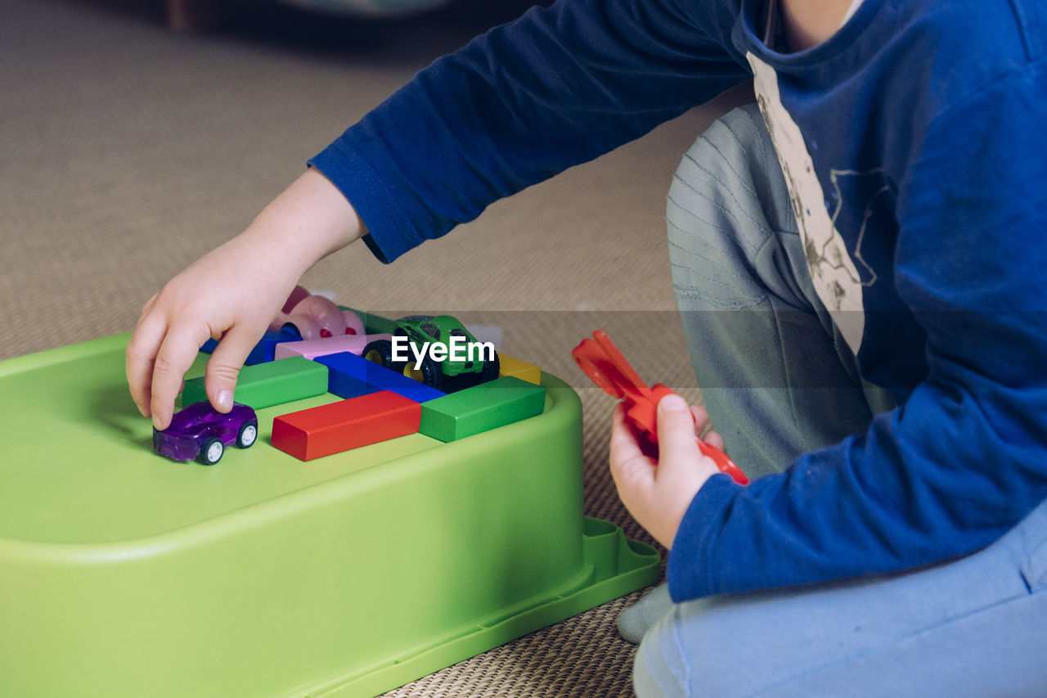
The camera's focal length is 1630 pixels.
In the comparison of the toy block at 346,425 and the red plastic toy, the larger is the red plastic toy.
The direct distance between the toy block at 346,425 and the shirt cuff at 367,199 works out to 0.115 metres.
The physical length of the blue rectangular block at 370,379 comes to roughly 0.067 metres.
The estimate for the length of the green rectangular block at 269,383 is 0.070 metres.
